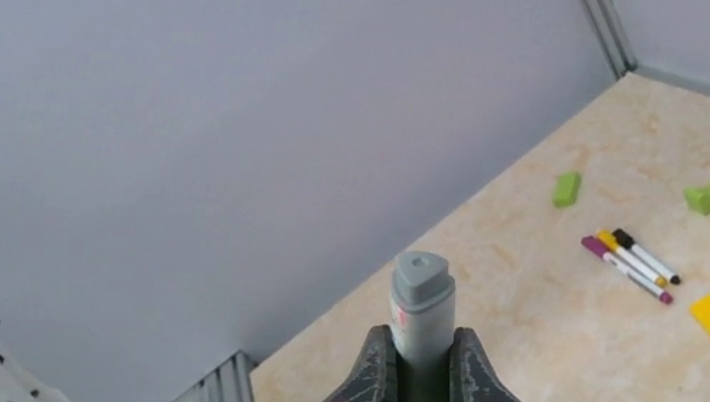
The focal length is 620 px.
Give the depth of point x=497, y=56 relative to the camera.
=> That's 89.1 centimetres.
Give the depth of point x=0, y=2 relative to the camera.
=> That's 74.2 centimetres.
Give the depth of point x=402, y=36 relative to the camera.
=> That's 85.0 centimetres.
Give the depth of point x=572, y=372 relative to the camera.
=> That's 55.7 centimetres.
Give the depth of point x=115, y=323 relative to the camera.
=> That's 89.4 centimetres.
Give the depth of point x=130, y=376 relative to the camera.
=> That's 92.7 centimetres.
